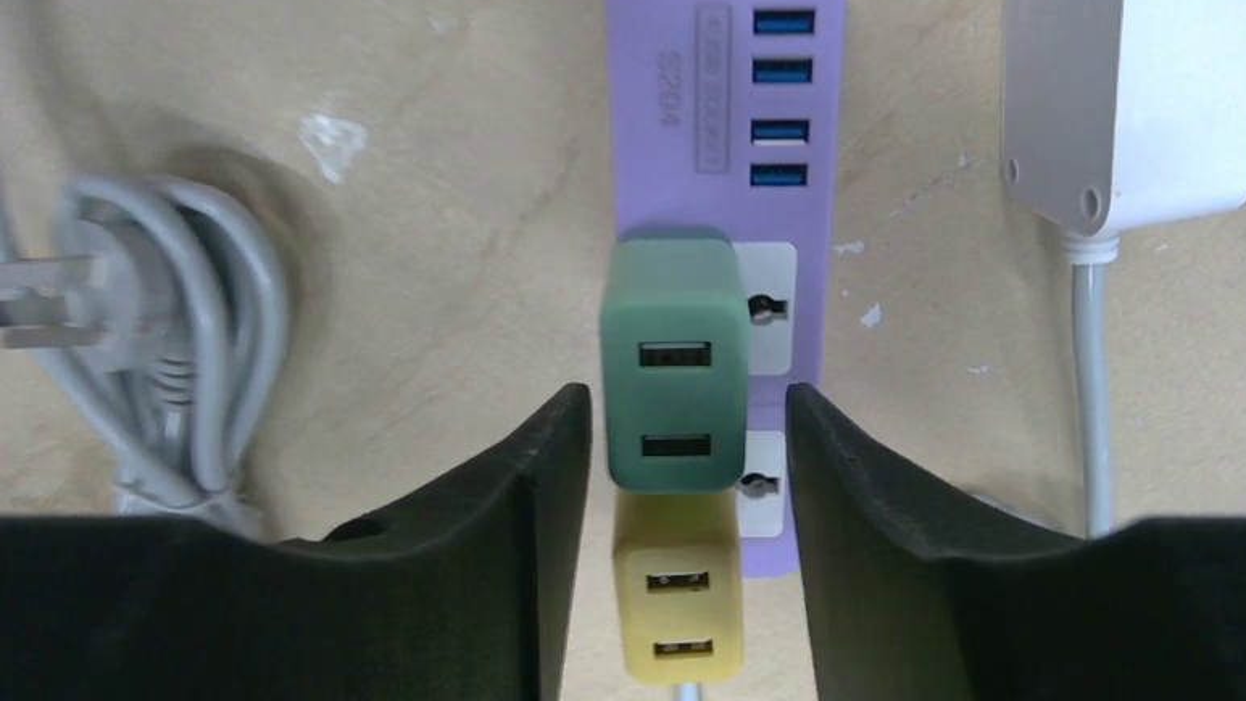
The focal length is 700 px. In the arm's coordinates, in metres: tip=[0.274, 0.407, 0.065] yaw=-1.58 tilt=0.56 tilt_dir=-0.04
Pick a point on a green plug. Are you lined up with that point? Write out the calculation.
Green plug: at (674, 363)
Spot straight below the gripper: (688, 397)
Gap right in the picture ≈ -0.002 m
Gap up in the picture ≈ 0.018 m
Picture right, in the arm's axes = (cos(yaw), sin(yaw)) = (cos(-1.58), sin(-1.58)) = (-0.009, -1.000)
Picture up, in the arm's axes = (-sin(yaw), cos(yaw)) = (1.000, -0.009)
Move = gap right × picture right + gap up × picture up = -0.002 × (-0.009, -1.000) + 0.018 × (1.000, -0.009) = (0.018, 0.002) m
Goal = tip + move = (0.274, 0.407) + (0.018, 0.002) = (0.292, 0.409) m
Length of the move = √(0.018² + 0.002²) = 0.018 m
Lined up (within 0.02 m)? 0.018 < 0.02, so yes
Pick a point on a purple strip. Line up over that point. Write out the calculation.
Purple strip: at (726, 24)
Spot straight below the gripper: (688, 397)
Gap right in the picture ≈ 0.008 m
Gap up in the picture ≈ 0.075 m
Picture right, in the arm's axes = (cos(yaw), sin(yaw)) = (cos(-1.58), sin(-1.58)) = (-0.009, -1.000)
Picture up, in the arm's axes = (-sin(yaw), cos(yaw)) = (1.000, -0.009)
Move = gap right × picture right + gap up × picture up = 0.008 × (-0.009, -1.000) + 0.075 × (1.000, -0.009) = (0.075, -0.009) m
Goal = tip + move = (0.274, 0.407) + (0.075, -0.009) = (0.349, 0.398) m
Length of the move = √(0.075² + (-0.009)²) = 0.076 m
Lined up to begin with (within 0.02 m)? 0.076 ≥ 0.02, so no
